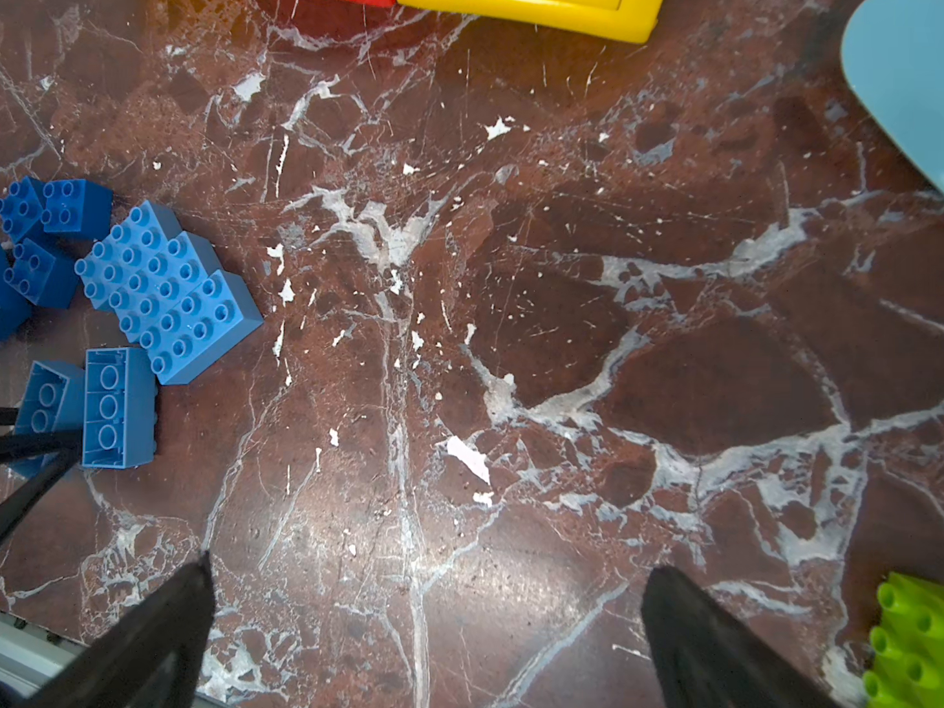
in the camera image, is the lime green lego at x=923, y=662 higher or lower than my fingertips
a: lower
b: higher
a
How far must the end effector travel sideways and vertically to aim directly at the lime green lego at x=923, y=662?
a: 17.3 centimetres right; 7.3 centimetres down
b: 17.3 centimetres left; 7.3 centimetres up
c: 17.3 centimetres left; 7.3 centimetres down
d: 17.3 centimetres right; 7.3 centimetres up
a
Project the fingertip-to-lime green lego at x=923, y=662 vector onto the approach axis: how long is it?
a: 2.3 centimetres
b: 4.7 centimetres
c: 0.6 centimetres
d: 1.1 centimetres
a
